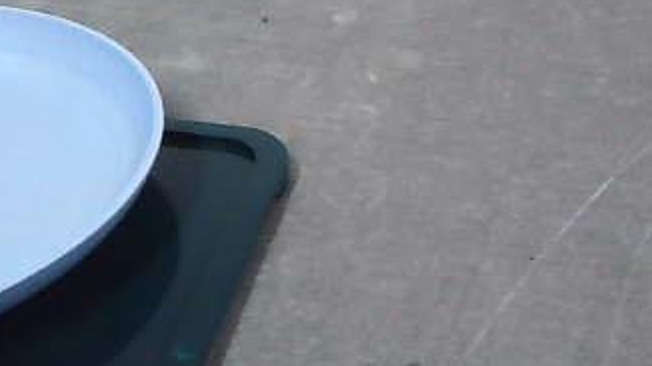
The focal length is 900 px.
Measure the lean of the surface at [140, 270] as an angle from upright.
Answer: 90 deg.
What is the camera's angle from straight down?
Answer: 54 deg.
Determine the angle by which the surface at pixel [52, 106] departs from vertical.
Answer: 73 deg.
